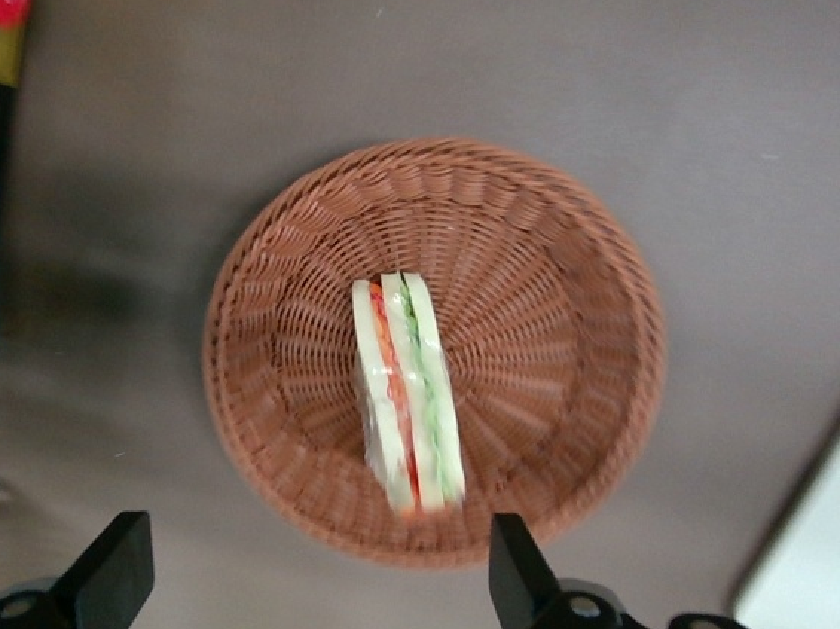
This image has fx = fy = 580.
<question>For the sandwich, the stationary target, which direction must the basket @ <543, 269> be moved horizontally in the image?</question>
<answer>left</answer>
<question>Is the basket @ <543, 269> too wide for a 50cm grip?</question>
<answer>no</answer>
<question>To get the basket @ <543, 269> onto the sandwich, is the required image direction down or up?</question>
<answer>down</answer>
